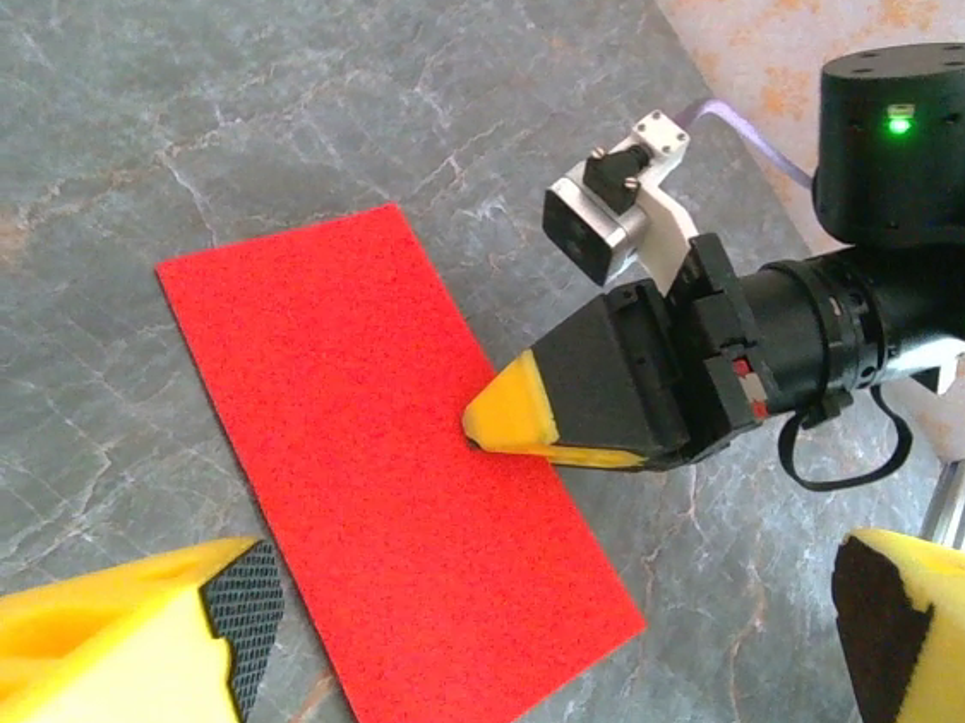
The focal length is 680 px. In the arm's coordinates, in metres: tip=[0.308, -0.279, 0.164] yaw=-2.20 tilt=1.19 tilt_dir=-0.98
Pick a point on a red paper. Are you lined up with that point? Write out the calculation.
Red paper: at (463, 591)
Spot straight below the gripper: (211, 675)
Offset right in the image ≈ 0.069 m
Offset up in the image ≈ 0.029 m
Image right, in the arm's axes = (cos(yaw), sin(yaw)) = (cos(-2.20), sin(-2.20)) = (-0.589, -0.808)
Image up, in the arm's axes = (-sin(yaw), cos(yaw)) = (0.808, -0.589)
Move = offset right × image right + offset up × image up = 0.069 × (-0.589, -0.808) + 0.029 × (0.808, -0.589) = (-0.017, -0.073) m
Target = tip + move = (0.308, -0.279) + (-0.017, -0.073) = (0.291, -0.352) m
Distance to move = √((-0.017)² + (-0.073)²) = 0.075 m
Lined up (within 0.02 m)? 0.075 ≥ 0.02, so no
